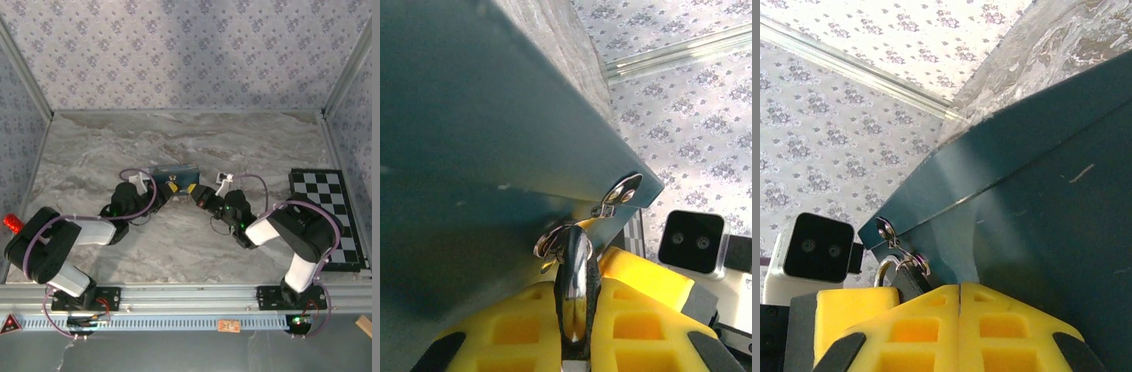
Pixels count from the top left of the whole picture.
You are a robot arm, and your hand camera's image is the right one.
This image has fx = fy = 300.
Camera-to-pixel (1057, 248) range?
0.08 m

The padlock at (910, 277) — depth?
0.13 m

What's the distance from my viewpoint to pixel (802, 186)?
0.67 m

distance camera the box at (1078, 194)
0.08 m

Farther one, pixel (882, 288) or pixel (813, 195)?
pixel (813, 195)

